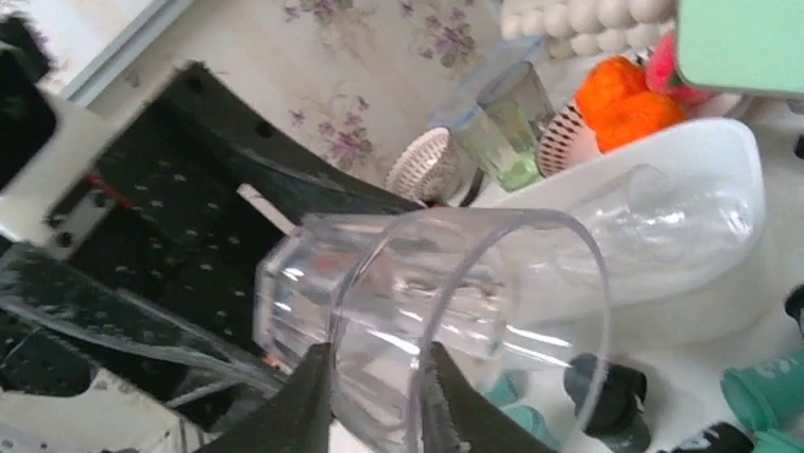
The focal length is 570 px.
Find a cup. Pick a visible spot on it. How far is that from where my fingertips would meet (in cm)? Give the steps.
Where the fingertips would meet: at (359, 360), depth ≈ 14.9 cm
Cup: at (768, 392), depth ≈ 28.1 cm
Ahead = object depth - fingertip depth = 28.1 - 14.9 = 13.2 cm
Right of the fingertips ≈ 19.9 cm
Down from the fingertips ≈ 3.3 cm
Distance = √(ahead² + right² + down²) = √(13.2² + 19.9² + 3.3²) = 24.1 cm
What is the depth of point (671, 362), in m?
0.36
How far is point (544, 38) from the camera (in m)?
0.71
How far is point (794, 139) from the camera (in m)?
0.41
